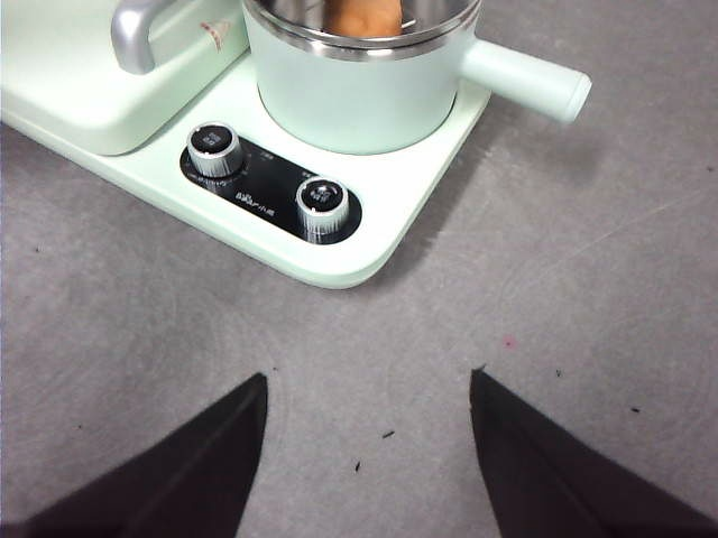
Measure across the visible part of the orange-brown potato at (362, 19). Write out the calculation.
Real size ≈ 4.7 cm
Edges: (329, 19), (402, 19)
Apparent size = 402 - 329 = 73 px
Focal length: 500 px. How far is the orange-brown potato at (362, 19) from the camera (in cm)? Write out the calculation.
Depth = focal length · real size / apparent size = 500 · 4.7 / 73 = 32.2 cm
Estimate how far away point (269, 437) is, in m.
0.316
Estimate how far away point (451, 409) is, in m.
0.331
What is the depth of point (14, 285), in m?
0.356
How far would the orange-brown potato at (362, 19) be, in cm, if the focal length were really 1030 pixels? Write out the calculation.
Depth = focal length · real size / apparent size = 1030 · 4.7 / 73 = 66.3 cm
